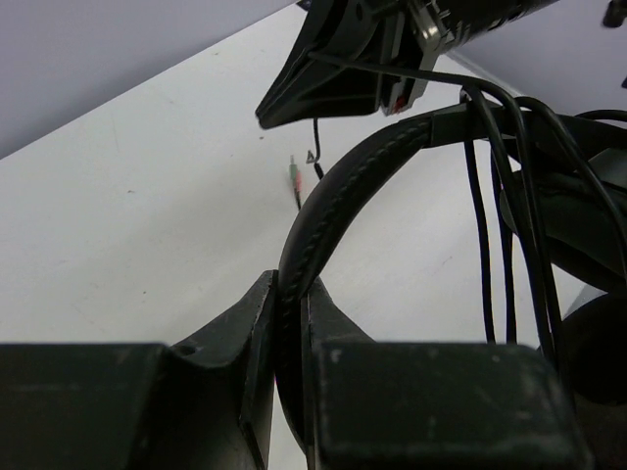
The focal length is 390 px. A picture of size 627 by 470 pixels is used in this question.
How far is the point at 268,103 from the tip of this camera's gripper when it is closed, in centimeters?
14.8

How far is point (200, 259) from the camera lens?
1.643ft

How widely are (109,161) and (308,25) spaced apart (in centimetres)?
45.0

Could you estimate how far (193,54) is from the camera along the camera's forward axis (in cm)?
67.5

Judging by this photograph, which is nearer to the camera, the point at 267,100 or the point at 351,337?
the point at 351,337

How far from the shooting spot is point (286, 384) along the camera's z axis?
0.112 m

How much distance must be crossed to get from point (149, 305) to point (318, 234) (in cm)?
41.6

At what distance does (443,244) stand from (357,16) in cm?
40.7

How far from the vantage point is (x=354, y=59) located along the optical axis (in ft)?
0.656

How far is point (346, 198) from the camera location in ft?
0.371

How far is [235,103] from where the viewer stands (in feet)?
2.050

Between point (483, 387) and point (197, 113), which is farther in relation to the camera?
point (197, 113)

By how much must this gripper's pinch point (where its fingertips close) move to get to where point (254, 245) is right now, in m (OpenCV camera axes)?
(-0.064, -0.008, 0.366)

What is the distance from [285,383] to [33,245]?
51.8 centimetres

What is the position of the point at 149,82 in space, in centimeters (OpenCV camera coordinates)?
(-26.0, -25.8, 63.2)

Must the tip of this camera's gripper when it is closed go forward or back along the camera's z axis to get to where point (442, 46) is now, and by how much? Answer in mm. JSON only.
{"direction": "forward", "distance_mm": 45}

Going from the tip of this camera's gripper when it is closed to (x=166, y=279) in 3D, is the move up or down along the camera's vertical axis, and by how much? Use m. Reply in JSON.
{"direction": "down", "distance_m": 0.035}

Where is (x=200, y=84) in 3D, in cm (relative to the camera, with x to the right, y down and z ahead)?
(-17.6, -25.7, 63.7)

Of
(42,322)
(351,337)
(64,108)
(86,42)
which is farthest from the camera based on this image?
(64,108)

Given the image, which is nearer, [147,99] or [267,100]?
[267,100]

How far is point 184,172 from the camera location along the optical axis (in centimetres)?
55.9

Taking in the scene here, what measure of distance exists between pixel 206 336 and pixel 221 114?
0.583 meters

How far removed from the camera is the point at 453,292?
19.83 inches

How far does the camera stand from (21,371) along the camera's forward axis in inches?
1.31

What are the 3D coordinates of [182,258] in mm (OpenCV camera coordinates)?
(-161, 26, 500)

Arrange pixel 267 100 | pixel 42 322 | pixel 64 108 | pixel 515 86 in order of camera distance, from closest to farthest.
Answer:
pixel 267 100
pixel 42 322
pixel 64 108
pixel 515 86

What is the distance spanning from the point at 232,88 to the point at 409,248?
1.276 ft
